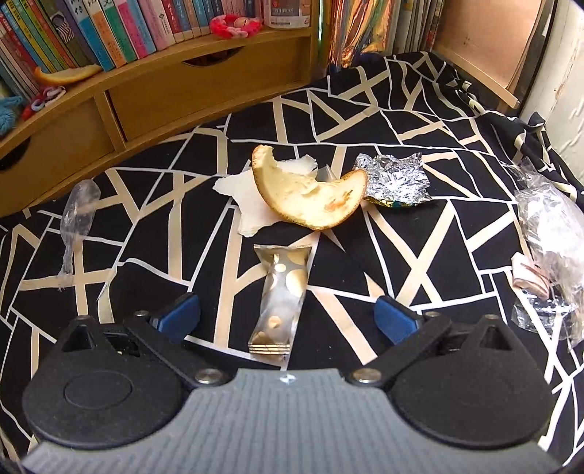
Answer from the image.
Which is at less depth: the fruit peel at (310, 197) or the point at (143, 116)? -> the fruit peel at (310, 197)
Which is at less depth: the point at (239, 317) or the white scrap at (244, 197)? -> the point at (239, 317)
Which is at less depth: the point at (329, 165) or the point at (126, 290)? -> the point at (126, 290)
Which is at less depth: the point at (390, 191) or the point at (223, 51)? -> the point at (390, 191)
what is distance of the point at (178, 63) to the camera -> approx. 8.1 inches
